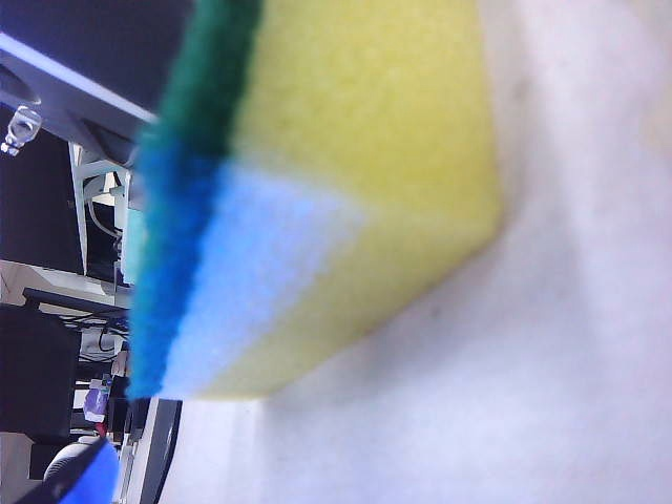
Distance from the claw tips to the sponge at (347, 179) is estimated at 3.0 inches.
